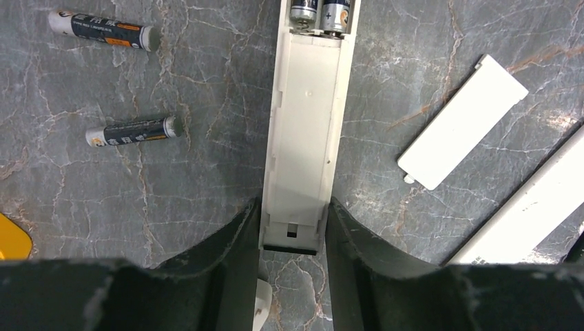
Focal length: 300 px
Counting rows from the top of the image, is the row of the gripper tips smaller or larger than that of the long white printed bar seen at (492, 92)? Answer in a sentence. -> The row number is larger for the gripper tips.
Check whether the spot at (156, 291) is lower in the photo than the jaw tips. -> Yes.
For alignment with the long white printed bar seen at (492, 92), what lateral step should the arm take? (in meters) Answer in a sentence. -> The horizontal offset in the image from the tool tip to the long white printed bar seen at (492, 92) is 0.090 meters to the right.
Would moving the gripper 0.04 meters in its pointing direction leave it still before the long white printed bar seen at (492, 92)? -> no
